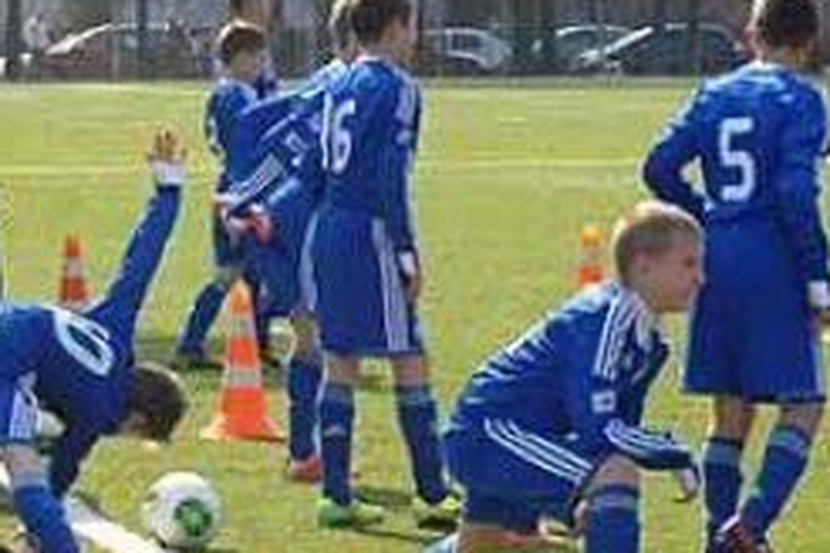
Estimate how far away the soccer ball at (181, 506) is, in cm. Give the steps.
Edge pixels: (181, 471), (181, 551)
Physical span ≈ 29.7 cm
Span in pixels = 551 − 471 = 80 px
Focal length ≈ 3140 px
Distance = focal length × physical span ÷ span in pixels = 3140 × 29.7 ÷ 80 = 1165.7 cm
